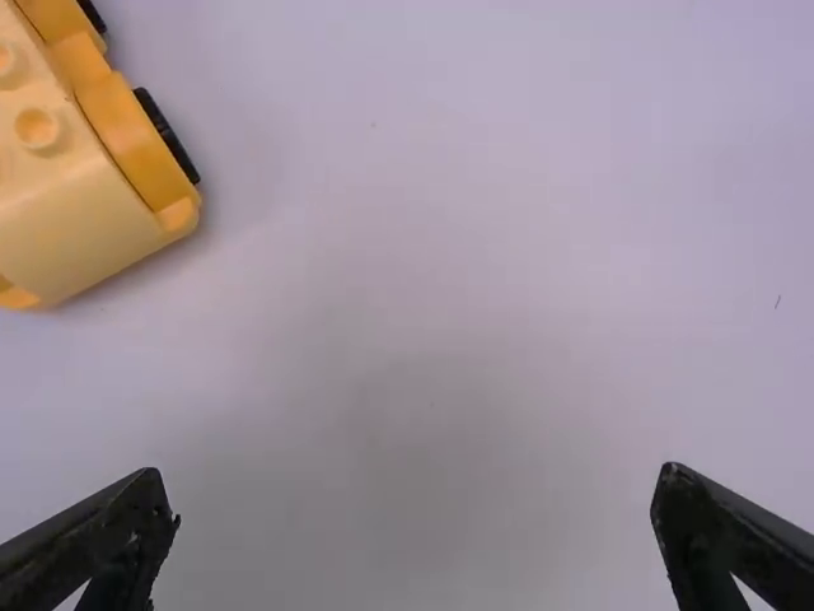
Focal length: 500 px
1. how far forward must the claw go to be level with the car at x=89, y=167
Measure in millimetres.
40 mm more.
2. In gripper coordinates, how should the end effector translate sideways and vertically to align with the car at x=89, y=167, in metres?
Go 0.070 m to the left and 0.054 m up.
